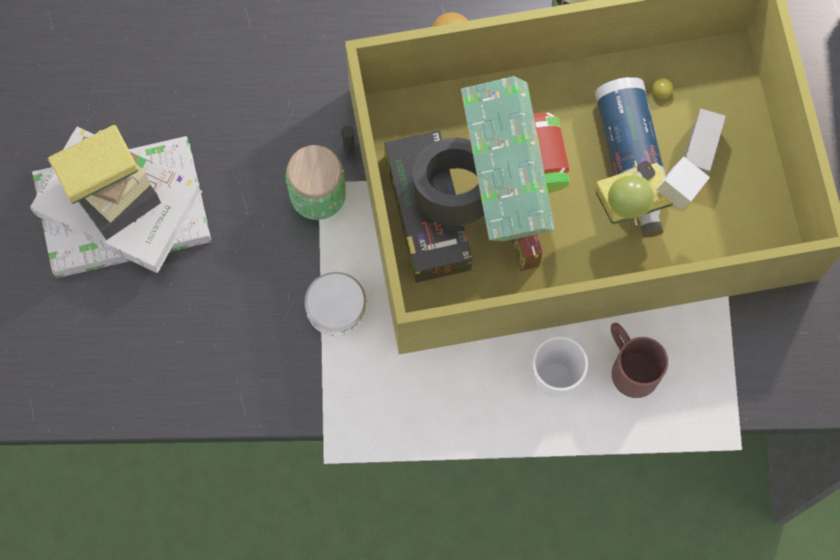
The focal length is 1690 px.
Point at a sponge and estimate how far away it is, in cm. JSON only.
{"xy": [93, 164], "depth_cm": 219.0}
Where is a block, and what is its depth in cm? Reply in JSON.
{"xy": [682, 183], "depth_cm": 224.3}
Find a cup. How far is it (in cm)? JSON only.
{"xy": [559, 366], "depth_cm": 232.4}
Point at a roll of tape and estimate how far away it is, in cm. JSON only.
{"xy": [439, 201], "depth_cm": 225.6}
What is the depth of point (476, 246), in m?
2.372
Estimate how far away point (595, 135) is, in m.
2.418
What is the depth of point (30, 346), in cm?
233.3
